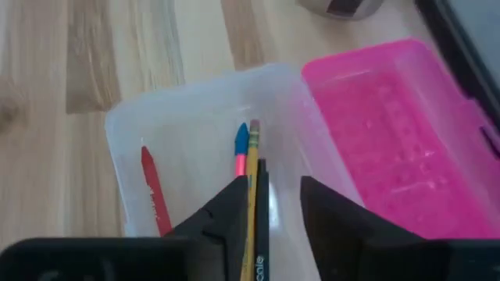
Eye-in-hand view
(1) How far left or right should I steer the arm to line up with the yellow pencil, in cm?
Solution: Maybe 1.0 cm left.
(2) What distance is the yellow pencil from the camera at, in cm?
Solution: Roughly 17.9 cm from the viewpoint.
